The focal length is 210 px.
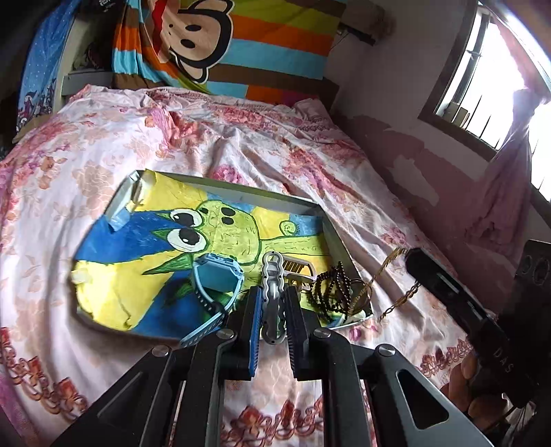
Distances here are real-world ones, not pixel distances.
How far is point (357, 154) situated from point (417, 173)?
1.148 feet

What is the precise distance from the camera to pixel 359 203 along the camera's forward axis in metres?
0.681

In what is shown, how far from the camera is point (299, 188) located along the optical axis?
0.505 metres

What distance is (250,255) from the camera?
29.8 centimetres

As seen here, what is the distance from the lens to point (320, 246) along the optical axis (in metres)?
0.367

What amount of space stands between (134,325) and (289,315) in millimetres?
171

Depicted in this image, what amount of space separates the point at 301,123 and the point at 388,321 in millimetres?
1215

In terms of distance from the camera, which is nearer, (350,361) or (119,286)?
(350,361)

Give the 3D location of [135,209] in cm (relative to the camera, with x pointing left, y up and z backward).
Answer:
(20.4, 4.6, -26.8)

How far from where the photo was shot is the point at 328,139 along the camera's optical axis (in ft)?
3.546

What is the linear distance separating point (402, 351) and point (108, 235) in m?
0.451

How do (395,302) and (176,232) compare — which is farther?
(395,302)

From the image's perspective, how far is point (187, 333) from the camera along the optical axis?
7.42 inches

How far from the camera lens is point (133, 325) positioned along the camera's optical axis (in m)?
0.166

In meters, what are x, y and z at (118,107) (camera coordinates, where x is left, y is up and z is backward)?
(0.405, 0.351, -0.366)

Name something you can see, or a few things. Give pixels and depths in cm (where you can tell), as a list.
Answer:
- silver clip (273, 299): 12.1 cm
- blue watch (215, 279): 22.0 cm
- tray (339, 241): 35.5 cm
- gold chain (408, 295)

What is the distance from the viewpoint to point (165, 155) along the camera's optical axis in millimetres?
453

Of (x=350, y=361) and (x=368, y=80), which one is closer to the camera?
(x=350, y=361)
